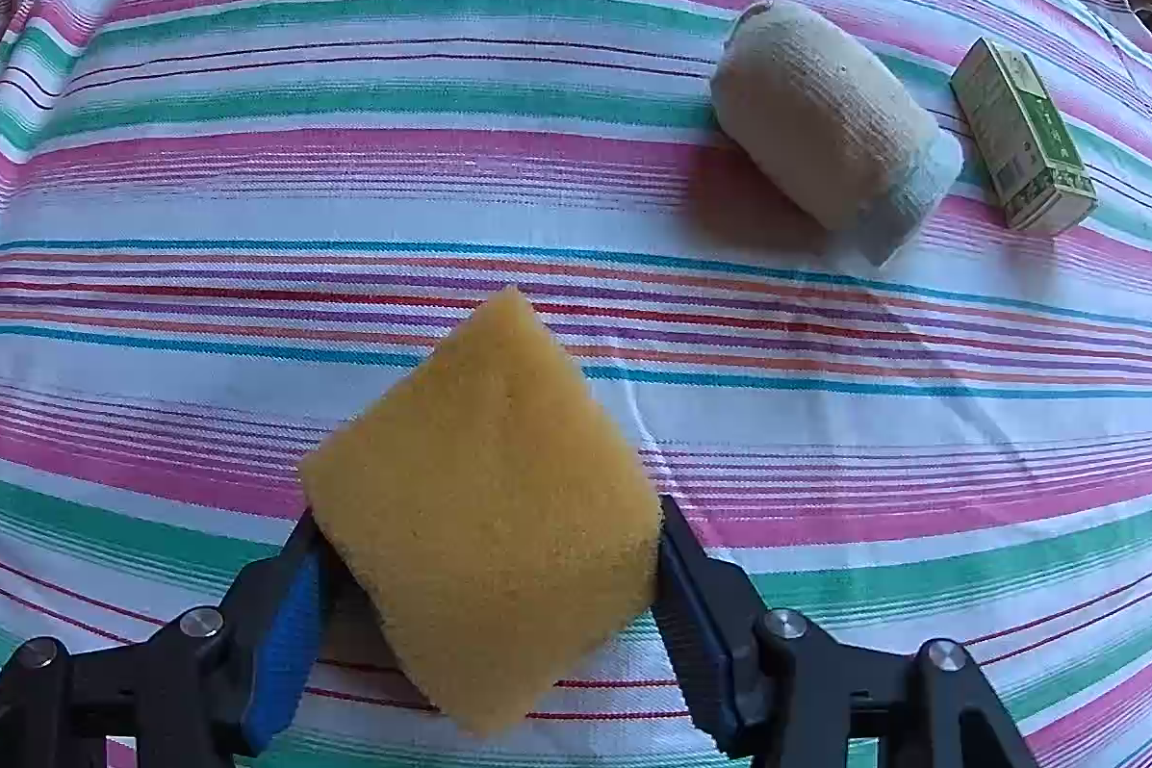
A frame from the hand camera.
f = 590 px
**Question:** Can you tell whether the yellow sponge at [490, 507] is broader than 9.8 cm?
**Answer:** no

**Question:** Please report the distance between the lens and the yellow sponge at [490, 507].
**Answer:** ~4 in

